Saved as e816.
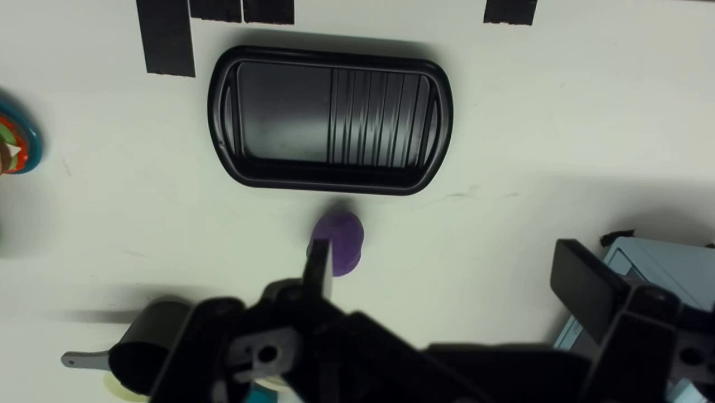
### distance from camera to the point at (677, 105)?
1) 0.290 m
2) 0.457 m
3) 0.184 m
2

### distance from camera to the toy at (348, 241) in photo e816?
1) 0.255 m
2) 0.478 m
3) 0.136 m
2

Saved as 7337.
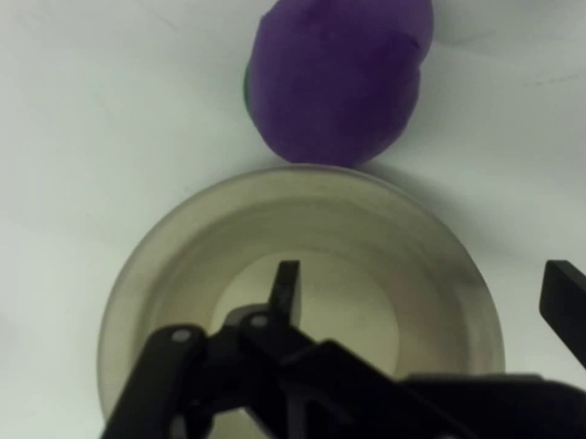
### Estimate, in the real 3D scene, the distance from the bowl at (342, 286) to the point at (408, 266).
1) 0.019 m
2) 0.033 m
2

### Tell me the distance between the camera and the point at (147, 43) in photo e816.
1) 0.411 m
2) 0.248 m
1

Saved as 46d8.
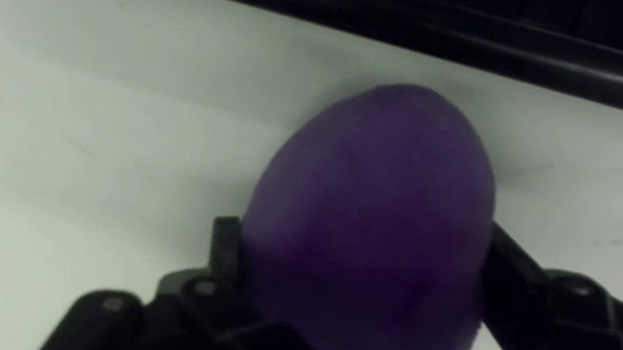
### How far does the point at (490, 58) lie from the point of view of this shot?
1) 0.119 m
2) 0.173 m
2

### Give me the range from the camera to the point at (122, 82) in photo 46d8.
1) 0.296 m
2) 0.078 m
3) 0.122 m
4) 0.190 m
4

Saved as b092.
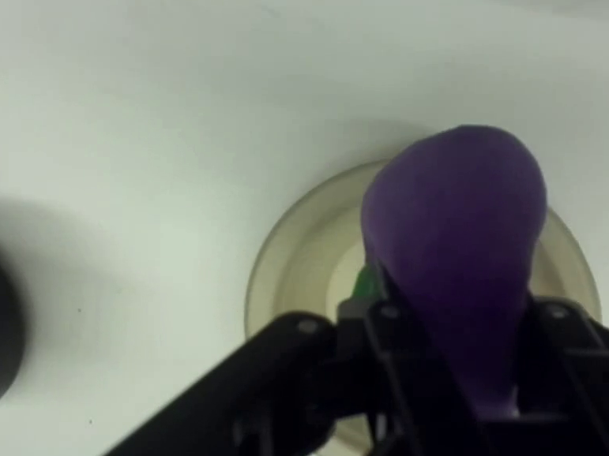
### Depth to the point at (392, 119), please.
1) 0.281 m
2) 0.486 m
1

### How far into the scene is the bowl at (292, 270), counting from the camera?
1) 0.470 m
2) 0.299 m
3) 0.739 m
2

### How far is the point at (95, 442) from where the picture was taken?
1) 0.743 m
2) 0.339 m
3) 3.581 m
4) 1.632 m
2

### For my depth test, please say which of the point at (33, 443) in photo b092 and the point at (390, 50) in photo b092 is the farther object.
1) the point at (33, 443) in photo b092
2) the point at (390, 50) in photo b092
1

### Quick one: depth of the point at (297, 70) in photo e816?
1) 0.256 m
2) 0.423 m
2

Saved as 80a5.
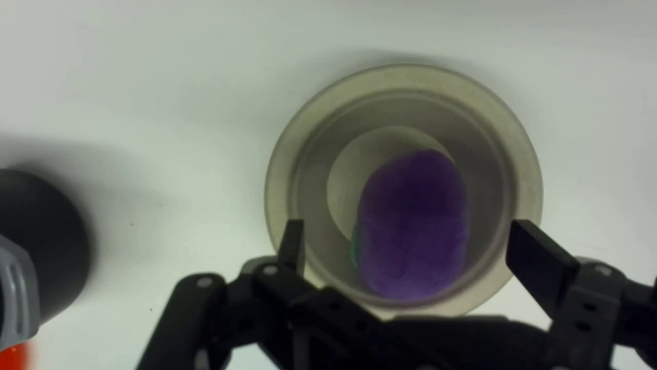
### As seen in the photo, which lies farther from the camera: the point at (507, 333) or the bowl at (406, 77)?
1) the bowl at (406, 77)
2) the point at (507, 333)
1

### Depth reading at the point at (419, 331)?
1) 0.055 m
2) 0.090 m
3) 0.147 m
2

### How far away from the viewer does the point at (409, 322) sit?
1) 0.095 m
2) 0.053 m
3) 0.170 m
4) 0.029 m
1

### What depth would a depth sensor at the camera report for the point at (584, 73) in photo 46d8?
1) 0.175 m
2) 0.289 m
1

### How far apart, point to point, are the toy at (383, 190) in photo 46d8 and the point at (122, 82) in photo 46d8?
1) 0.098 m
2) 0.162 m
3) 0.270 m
1

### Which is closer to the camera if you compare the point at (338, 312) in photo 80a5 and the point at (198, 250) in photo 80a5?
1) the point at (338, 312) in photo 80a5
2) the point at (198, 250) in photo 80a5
1

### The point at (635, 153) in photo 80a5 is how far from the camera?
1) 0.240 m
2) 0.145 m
1

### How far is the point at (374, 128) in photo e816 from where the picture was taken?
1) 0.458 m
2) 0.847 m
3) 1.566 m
1

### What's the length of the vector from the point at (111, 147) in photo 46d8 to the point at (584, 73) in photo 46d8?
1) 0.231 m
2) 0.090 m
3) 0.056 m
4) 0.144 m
4

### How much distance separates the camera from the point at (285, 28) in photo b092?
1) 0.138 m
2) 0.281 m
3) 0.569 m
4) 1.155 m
2

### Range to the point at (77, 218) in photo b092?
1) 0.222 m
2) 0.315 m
2

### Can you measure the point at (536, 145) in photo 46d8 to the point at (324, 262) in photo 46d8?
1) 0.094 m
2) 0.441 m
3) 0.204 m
1

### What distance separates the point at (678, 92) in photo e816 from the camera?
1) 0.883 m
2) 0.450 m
2

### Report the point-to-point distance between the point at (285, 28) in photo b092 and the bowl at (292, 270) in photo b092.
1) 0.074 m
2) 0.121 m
2

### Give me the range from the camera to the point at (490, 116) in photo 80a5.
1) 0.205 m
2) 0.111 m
1

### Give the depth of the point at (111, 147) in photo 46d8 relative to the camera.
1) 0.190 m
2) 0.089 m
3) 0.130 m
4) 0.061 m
1

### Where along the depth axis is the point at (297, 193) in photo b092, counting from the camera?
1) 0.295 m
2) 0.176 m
1

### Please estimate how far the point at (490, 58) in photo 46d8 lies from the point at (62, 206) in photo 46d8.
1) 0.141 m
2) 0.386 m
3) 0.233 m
1

